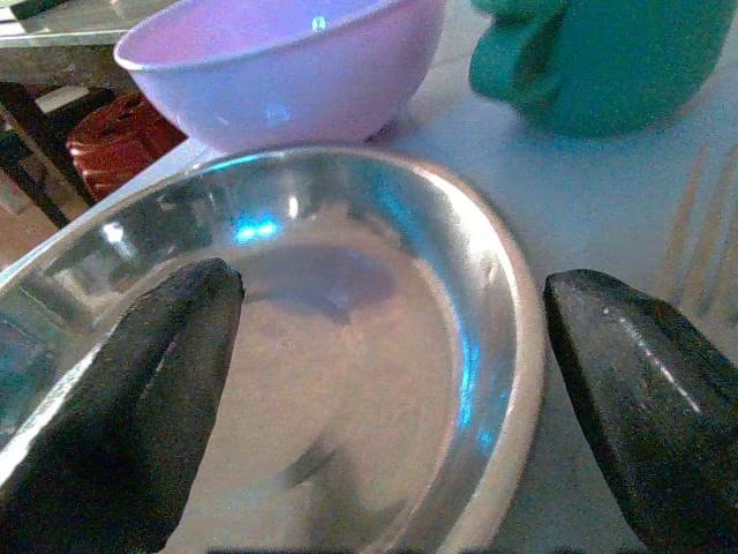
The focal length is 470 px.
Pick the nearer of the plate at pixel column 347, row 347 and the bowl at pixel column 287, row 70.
Should be the plate.
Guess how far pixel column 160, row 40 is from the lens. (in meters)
It's roughly 0.223 m from the lens.
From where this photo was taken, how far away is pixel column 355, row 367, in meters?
0.128 m.
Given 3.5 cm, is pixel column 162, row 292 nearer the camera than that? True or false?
false
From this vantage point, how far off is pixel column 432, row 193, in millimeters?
Depth: 136 mm.
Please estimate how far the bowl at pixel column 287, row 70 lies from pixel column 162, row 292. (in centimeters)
I get 10.7 cm.
